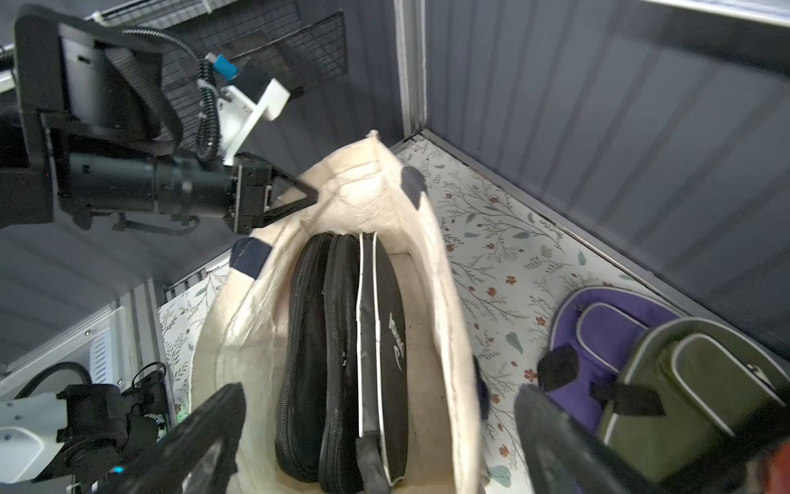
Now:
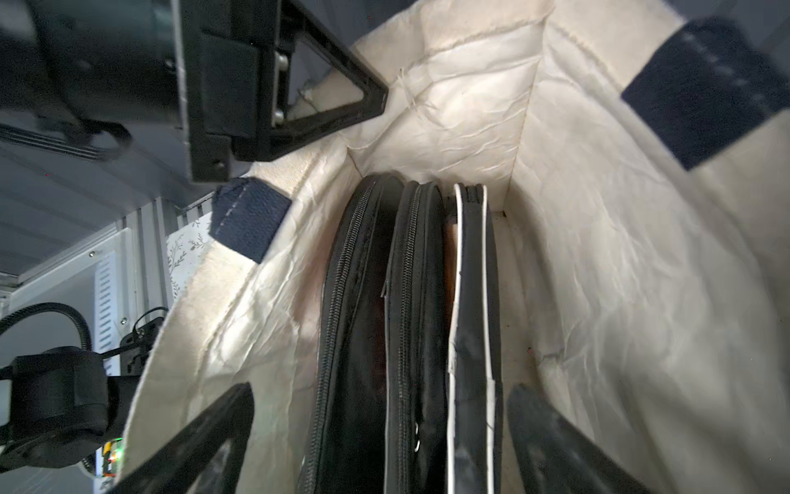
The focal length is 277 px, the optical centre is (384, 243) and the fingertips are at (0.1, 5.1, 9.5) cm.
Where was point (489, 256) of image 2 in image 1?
[378, 264]
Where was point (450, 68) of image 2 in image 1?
[346, 179]
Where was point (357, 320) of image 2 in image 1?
[310, 309]
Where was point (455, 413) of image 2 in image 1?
[360, 338]
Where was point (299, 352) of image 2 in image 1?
[276, 344]
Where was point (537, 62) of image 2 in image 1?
[383, 174]
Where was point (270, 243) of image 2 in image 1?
[261, 269]
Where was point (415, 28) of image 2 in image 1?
[326, 166]
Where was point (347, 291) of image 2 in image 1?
[304, 294]
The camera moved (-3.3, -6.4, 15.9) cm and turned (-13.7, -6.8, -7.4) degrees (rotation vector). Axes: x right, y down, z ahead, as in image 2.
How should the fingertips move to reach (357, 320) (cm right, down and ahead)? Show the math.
Match in image 1: (310, 309)
Lens distortion: small
With the camera's turn undone = (310, 309) rotated by (13.7, 6.8, 7.4) degrees = (342, 233)
Parallax in y = 233 − 320 = -87 px
Pixels from centre = 233 − 243 = -10 px
Depth = (focal length × move down − pixels from centre × move ahead) / parallax = (277 × (-6.4) − (-10) × 15.9) / (-87) = (-1772.8 − (-159)) / (-87) = -1613.8 / (-87) = 18.5 cm
Right of the camera ≈ -1.8 cm
Down from the camera ≈ 4.8 cm
From the fingertips = (right, down, depth) − fingertips = (-1.8, 4.8, 18.5) − (0.1, 5.1, 9.5) = (-1.9, -0.3, 9.0) cm
Would the fingertips close on that exact spot? no
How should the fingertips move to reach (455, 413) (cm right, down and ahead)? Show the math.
Match in image 1: (360, 338)
Lens distortion: small
With the camera's turn undone = (360, 338) rotated by (13.7, 6.8, 7.4) degrees = (386, 267)
Parallax in y = 267 − 413 = -146 px
Pixels from centre = 267 − 243 = 24 px
Depth = (focal length × move down − pixels from centre × move ahead) / parallax = (277 × (-6.4) − 24 × 15.9) / (-146) = (-1772.8 − 381.6) / (-146) = -2154.4 / (-146) = 14.8 cm
Right of the camera ≈ 3.8 cm
Down from the camera ≈ 8.5 cm
From the fingertips = (right, down, depth) − fingertips = (3.8, 8.5, 14.8) − (0.1, 5.1, 9.5) = (3.7, 3.4, 5.3) cm
Would the fingertips close on that exact spot? no
